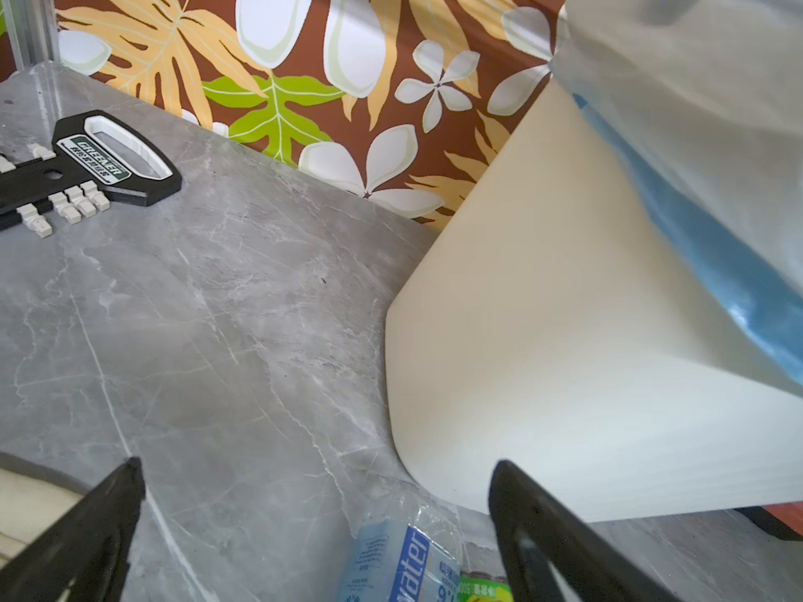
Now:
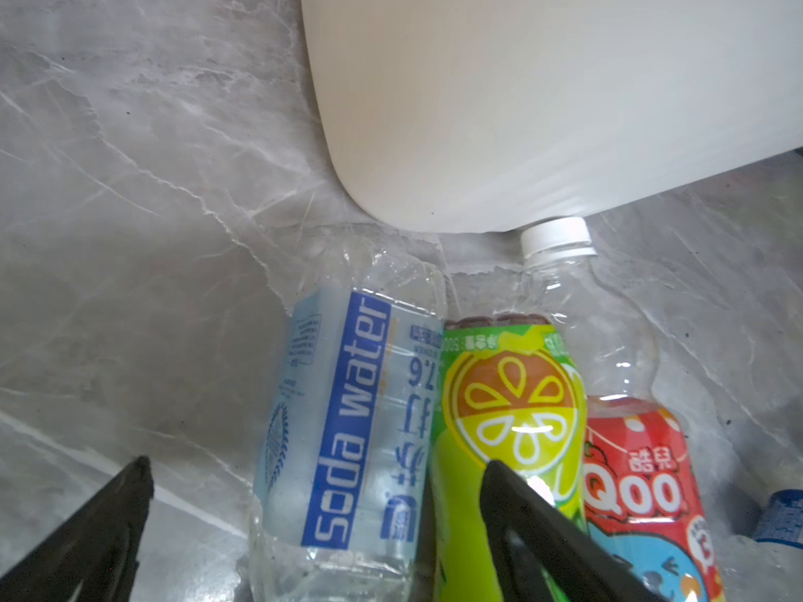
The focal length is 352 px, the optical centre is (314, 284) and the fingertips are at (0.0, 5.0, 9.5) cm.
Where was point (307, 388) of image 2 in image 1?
[376, 583]
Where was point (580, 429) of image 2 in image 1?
out of view
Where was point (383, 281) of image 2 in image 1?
[425, 526]
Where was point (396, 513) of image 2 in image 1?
out of view
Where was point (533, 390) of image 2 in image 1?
out of view
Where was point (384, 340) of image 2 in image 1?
[424, 565]
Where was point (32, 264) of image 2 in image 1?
[218, 450]
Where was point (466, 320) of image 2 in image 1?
[474, 573]
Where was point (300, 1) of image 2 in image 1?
[384, 336]
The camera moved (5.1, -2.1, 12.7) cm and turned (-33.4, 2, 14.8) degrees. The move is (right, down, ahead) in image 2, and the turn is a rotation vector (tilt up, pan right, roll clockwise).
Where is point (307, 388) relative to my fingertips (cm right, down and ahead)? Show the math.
In image 1: (376, 583)
Lens distortion: small
With the camera's turn undone = (376, 583) rotated by (33.4, -2, -14.8) degrees = (385, 311)
Shift in x = 385 - 307 = 78 px
Pixels from centre = 385 - 314 = 71 px
Depth = (focal length * move right - pixels from centre * move ahead) / shift = (352 * 5.1 - 71 * 12.7) / 78 = (1795.2 - 901.7) / 78 = 893.5 / 78 = 11.5 cm
Right of the camera ~ -0.2 cm
Down from the camera ~ 3.2 cm
Offset = (right, down, depth) - fingertips = (-0.2, 3.2, 11.5) - (0.0, 5.0, 9.5) = (-0.2, -1.8, 2.0) cm
Is that point where the fingertips would close? no
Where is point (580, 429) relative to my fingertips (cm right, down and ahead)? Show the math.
In image 1: out of view, so can't triangulate
Depth by eye ~ 12.3 cm
Right of the camera ~ 9.3 cm
Down from the camera ~ 4.7 cm
Offset = (right, down, depth) - fingertips = (9.3, 4.7, 12.3) - (0.0, 5.0, 9.5) = (9.3, -0.3, 2.8) cm
Is that point where the fingertips would close? no
